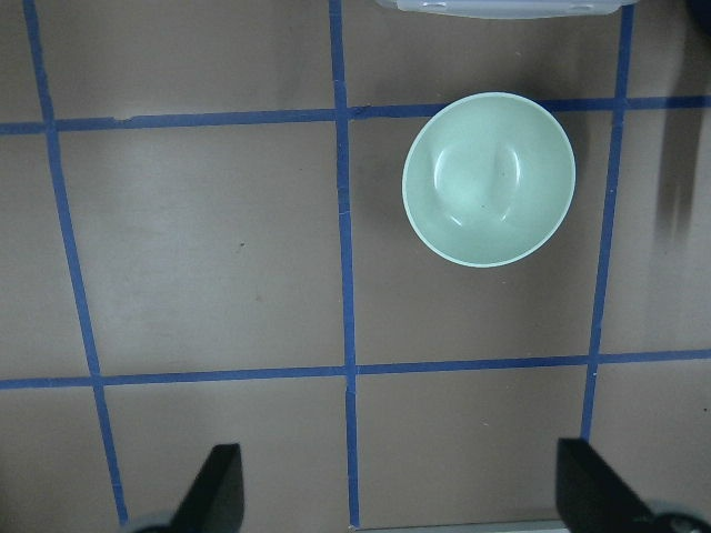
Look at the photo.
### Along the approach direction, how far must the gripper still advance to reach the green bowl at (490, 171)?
30.5 cm or so.

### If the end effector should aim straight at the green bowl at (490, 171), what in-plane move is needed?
Needs 10.3 cm to the right and 10.8 cm up to point at the green bowl at (490, 171).

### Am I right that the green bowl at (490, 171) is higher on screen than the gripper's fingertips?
Yes.

